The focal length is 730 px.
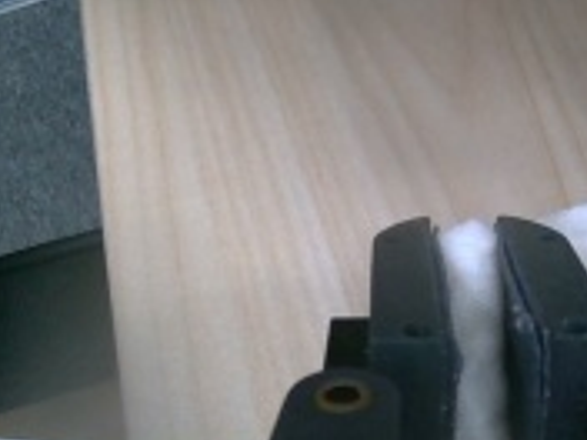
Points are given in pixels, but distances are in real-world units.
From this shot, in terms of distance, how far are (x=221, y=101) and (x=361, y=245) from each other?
0.148 feet

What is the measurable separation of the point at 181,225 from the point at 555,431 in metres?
0.086

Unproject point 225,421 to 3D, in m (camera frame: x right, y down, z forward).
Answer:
(-0.011, 0.033, 0.120)

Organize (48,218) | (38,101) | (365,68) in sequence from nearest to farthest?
(365,68) → (48,218) → (38,101)

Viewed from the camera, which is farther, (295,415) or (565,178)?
(565,178)

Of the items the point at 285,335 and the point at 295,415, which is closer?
the point at 295,415

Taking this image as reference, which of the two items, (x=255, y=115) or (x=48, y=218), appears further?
(x=48, y=218)

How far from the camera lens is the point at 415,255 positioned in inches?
3.61

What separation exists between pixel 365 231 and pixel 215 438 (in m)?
0.043

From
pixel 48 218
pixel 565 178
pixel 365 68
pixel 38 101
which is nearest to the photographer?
pixel 565 178

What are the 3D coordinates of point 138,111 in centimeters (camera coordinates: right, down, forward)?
(-3.1, -2.2, 15.5)

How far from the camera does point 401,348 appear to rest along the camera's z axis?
0.074m

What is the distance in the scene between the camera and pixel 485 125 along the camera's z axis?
0.435 ft

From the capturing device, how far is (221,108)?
150 mm

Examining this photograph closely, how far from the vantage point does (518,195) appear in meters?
0.124

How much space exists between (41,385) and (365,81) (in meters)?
0.211

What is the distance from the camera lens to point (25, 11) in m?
1.183

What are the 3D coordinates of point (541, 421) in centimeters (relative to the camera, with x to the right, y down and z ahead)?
(2.6, 2.1, 7.1)

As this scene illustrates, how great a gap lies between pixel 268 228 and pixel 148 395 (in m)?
0.035

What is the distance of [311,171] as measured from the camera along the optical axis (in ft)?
0.453

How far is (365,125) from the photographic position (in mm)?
140

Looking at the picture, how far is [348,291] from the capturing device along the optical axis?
124 mm

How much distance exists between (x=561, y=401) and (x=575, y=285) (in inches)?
0.59
